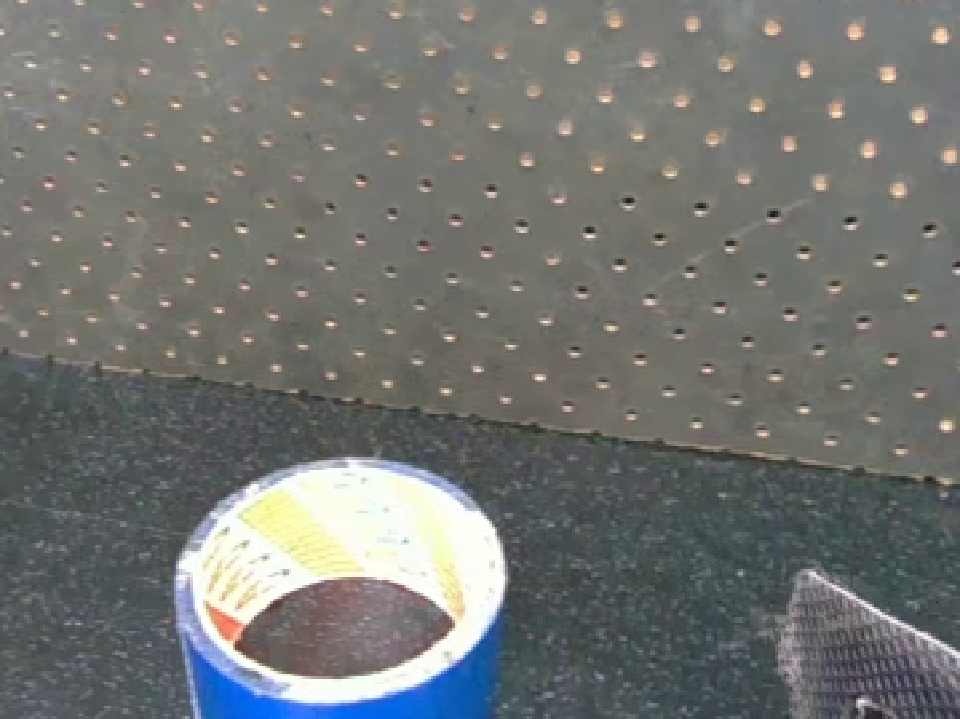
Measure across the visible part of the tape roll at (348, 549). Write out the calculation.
Actual size ≈ 8.3 cm
Edges: (180, 625), (498, 625)
Size in pixels = 498 − 180 = 318 px
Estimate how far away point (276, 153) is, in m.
0.353
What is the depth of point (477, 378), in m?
0.374
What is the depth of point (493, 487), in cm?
34.4
